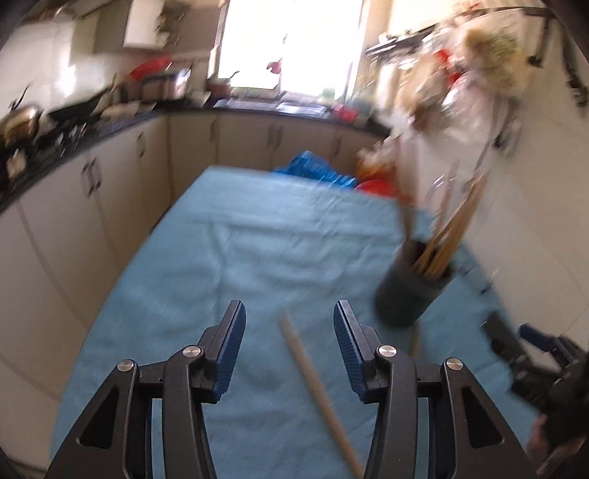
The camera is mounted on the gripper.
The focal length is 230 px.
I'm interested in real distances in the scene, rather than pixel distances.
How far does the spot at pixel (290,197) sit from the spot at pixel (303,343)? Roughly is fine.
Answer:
Approx. 0.34 m
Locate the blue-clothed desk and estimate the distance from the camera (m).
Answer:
(231,259), 0.33 m
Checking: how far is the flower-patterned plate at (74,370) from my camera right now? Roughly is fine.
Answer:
This photo doesn't show any flower-patterned plate.
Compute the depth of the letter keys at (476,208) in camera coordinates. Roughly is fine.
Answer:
I can't find the letter keys in this picture.
